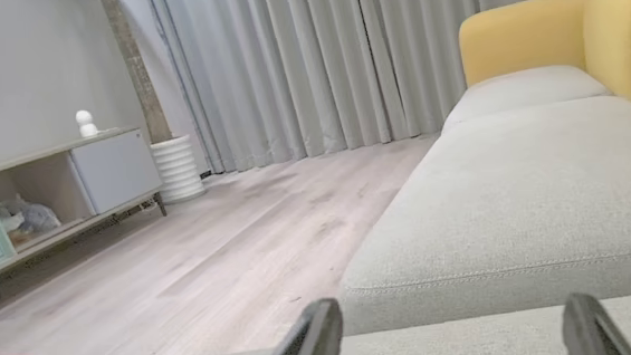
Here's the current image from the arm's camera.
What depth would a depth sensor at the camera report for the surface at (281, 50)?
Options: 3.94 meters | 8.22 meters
3.94 meters

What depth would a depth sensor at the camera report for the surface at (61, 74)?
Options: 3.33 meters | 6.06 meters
3.33 meters

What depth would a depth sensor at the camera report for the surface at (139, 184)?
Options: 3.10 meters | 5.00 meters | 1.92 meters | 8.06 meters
3.10 meters

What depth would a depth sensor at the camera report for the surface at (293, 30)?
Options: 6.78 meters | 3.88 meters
3.88 meters

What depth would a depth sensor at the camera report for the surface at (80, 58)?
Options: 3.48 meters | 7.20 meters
3.48 meters

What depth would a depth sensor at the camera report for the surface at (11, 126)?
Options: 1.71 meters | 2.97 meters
2.97 meters

